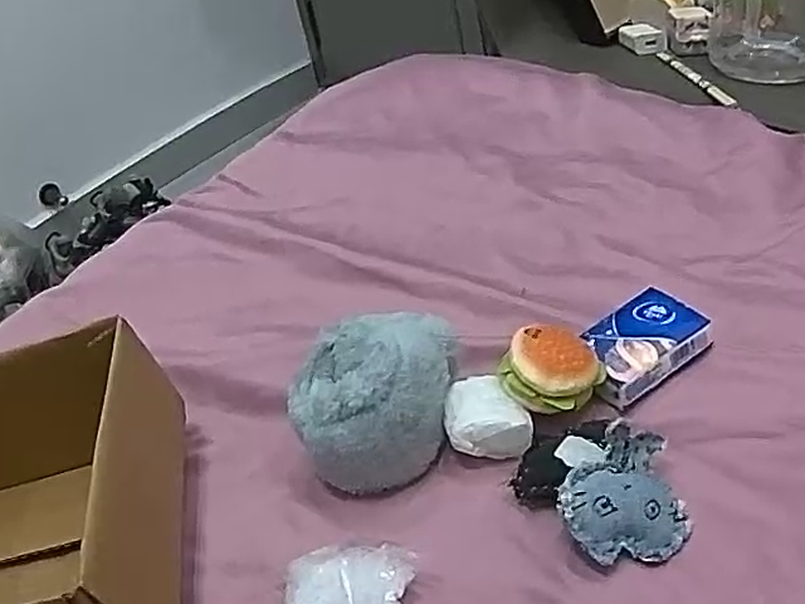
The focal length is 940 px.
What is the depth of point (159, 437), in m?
0.477
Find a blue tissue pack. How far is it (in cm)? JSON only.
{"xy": [655, 334], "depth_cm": 48.5}
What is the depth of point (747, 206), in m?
0.579
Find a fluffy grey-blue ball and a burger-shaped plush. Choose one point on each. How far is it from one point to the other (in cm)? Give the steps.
Fluffy grey-blue ball: at (369, 390), depth ≈ 43.5 cm
Burger-shaped plush: at (551, 368), depth ≈ 45.6 cm
Offset across the image ≈ 9.0 cm
Depth offset = 45.6 − 43.5 = 2.1 cm
Straight-line distance = √(offset across the image² + depth offset²) = √(9.0² + 2.1²) = 9.2 cm
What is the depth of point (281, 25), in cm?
174.6
